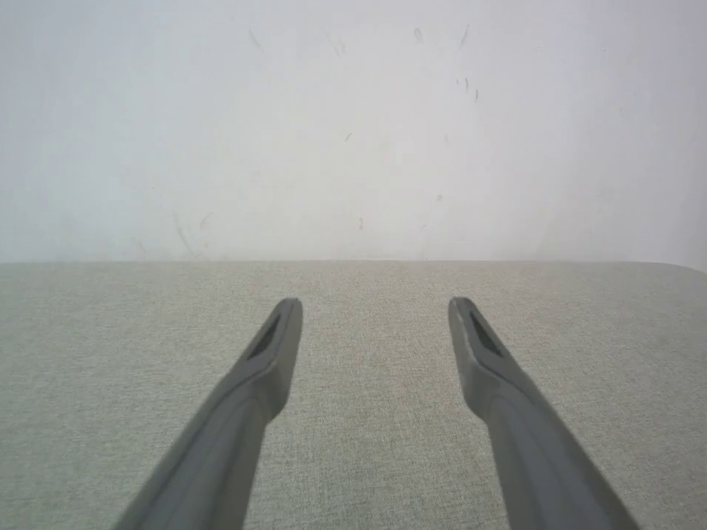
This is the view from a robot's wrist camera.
**Could you check if the spot at (245, 308) is closer to the camera than 6.6 inches?**
No.

**Depth to the spot at (62, 436), please. Tell me briefly.**
Close to 8.5 inches.

**i need the depth for the spot at (235, 316)
Tell me briefly.**
Roughly 12.8 inches.

**Find the depth of the spot at (395, 110). Answer in a sentence.**
It's about 19.0 inches away.

**Give me the range from the camera to the spot at (99, 62). Tell me briefly.**
Looks like 16.2 inches.

**For this image, determine the depth of the spot at (517, 99). Tell me briefly.**
Depth: 19.6 inches.

**Measure how far the spot at (245, 308) and the spot at (621, 57) are from each other. Tell me briefly.**
About 24.4 inches apart.

**Report the depth value at the spot at (621, 57). Tell me briefly.**
19.0 inches, roughly.

